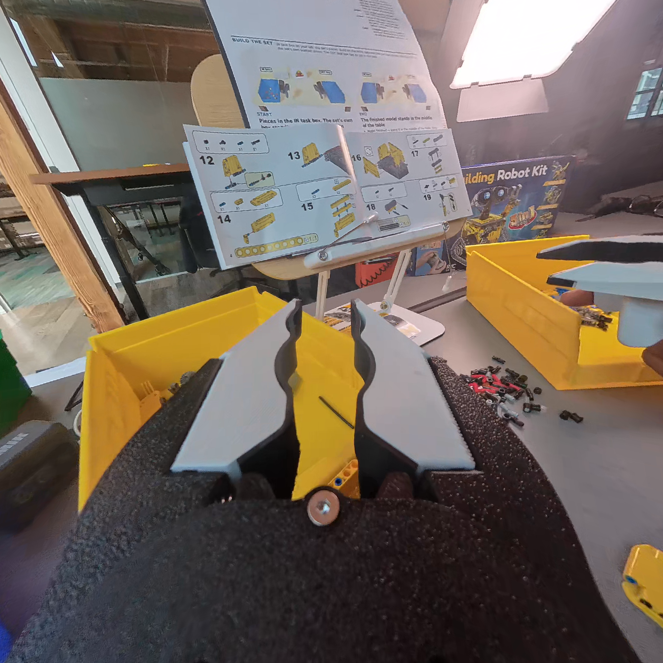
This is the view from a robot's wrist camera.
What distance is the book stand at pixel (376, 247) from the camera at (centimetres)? Approximately 33.2 centimetres
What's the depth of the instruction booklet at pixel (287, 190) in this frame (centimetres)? Approximately 29.4 centimetres
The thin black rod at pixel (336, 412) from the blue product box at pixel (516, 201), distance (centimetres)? Approximately 61.4 centimetres
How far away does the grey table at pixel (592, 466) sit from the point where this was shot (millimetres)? Approximately 243 millimetres
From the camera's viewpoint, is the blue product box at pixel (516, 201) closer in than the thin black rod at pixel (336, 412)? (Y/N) N
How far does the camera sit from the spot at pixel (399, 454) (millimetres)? Approximately 66 millimetres
